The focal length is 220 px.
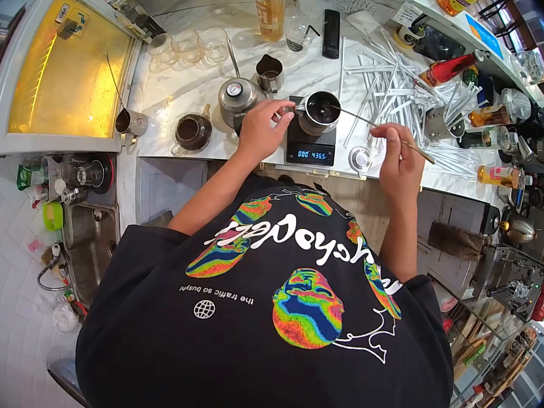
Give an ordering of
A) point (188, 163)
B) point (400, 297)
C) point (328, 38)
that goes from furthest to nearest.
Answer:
point (188, 163) → point (328, 38) → point (400, 297)

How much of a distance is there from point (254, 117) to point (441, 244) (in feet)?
3.626

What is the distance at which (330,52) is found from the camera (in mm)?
519

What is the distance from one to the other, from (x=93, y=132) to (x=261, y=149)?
0.498 meters

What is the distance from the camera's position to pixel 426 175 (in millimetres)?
576

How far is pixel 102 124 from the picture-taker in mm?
453

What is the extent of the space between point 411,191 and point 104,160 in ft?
2.671

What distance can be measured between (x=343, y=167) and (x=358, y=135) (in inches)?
4.26

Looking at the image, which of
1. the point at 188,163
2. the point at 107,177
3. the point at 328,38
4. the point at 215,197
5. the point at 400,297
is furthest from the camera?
the point at 188,163

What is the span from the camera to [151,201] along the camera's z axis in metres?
0.729

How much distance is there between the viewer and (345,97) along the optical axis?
55.2cm

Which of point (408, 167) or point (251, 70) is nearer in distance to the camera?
point (408, 167)

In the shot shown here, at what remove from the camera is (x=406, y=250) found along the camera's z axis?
315 mm

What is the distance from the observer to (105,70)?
0.395 meters

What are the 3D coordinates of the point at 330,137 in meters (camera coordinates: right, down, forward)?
(0.155, -0.175, 0.547)

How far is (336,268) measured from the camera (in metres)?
0.245

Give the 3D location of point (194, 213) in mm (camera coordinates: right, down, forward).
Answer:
(-133, 16, 359)

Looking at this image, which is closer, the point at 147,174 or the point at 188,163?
the point at 147,174

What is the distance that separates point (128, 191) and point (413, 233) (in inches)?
30.47

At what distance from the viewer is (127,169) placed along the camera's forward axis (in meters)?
0.594

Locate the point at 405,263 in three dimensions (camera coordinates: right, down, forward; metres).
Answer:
(0.231, 0.100, 0.316)

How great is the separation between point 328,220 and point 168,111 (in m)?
0.553
